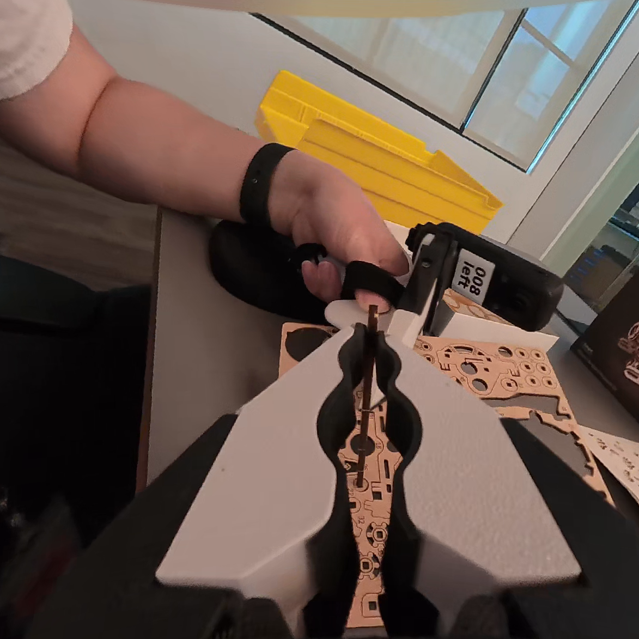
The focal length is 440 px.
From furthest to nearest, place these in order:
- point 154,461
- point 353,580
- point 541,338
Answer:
point 541,338 > point 154,461 > point 353,580

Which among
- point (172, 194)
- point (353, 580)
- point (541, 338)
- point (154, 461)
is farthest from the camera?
point (541, 338)

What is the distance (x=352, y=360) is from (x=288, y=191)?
0.794 ft

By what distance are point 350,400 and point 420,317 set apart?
164 mm

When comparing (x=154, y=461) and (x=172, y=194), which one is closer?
(x=154, y=461)

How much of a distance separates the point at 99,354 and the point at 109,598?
0.372 meters

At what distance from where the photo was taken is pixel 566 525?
6.3cm

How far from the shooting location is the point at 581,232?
3360mm

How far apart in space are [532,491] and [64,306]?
0.437m

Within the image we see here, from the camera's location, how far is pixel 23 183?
70.34 inches

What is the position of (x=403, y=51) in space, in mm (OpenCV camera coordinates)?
(542, -1591, 2805)

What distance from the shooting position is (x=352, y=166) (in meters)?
0.514

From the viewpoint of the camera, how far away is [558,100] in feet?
10.342

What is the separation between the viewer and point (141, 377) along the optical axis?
0.396 metres

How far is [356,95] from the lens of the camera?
2827mm

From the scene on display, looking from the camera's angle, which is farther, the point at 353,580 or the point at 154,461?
the point at 154,461

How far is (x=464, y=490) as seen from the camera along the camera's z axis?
0.235ft

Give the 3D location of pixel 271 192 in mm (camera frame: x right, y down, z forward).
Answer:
(-31, -91, 345)

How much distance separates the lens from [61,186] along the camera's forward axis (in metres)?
1.880

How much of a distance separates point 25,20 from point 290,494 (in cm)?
38.4

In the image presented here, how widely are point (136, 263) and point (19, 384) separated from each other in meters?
1.384

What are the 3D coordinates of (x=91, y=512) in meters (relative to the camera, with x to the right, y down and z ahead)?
(-0.155, 0.137, 0.316)
